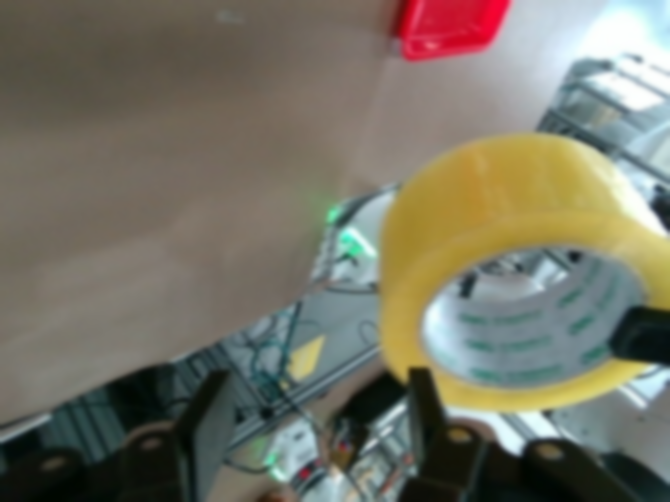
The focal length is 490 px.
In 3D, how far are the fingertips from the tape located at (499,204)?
approximately 134 millimeters
